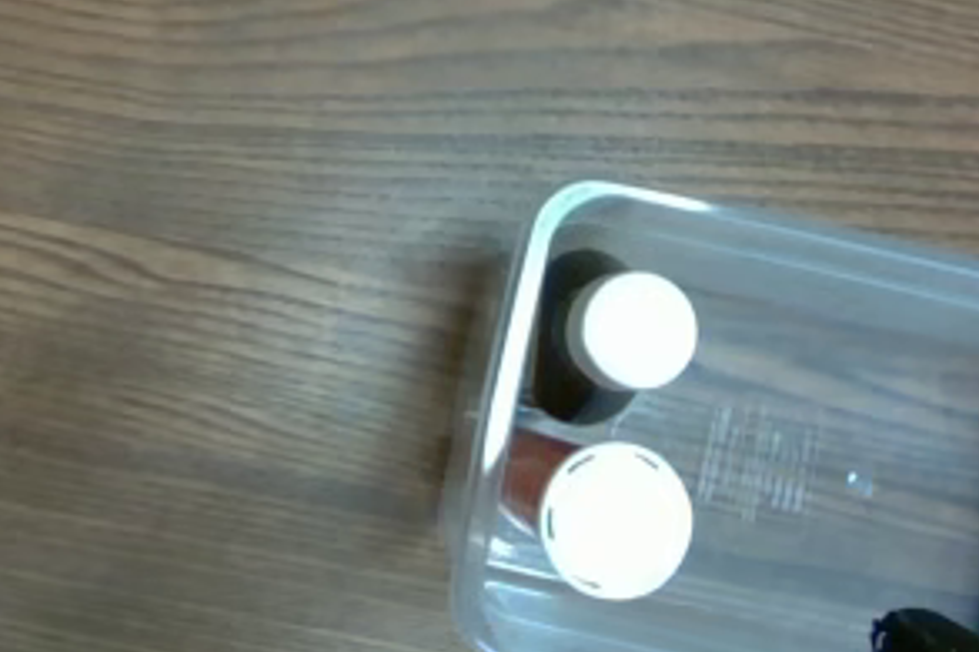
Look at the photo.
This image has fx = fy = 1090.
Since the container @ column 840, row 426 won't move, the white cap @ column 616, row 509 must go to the right in the image to meet it.
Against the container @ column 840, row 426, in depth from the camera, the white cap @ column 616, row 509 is closer.
